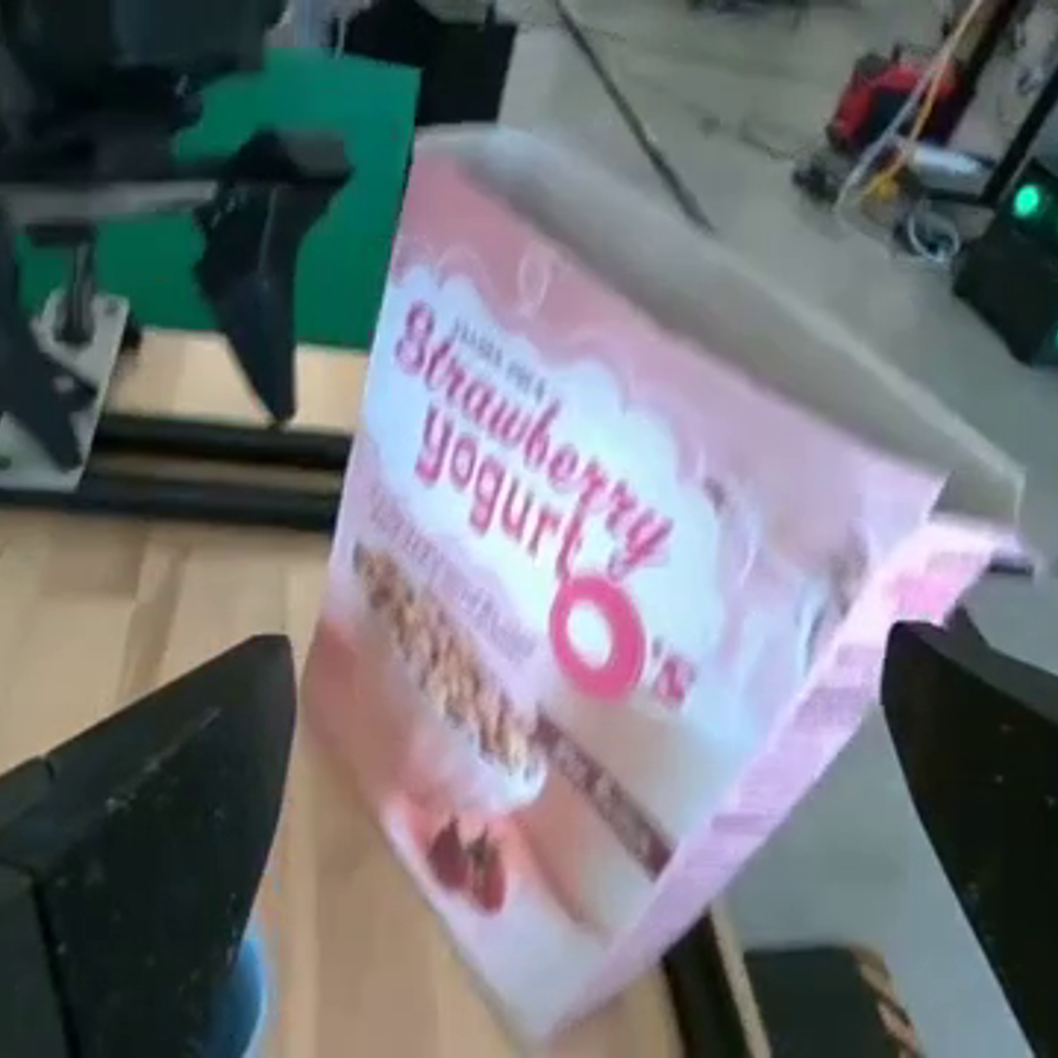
From this photo, how wide is the cereal box at (665, 498)?

8 inches

How far is the cereal box at (665, 498) from where the picture was taken?

10 inches

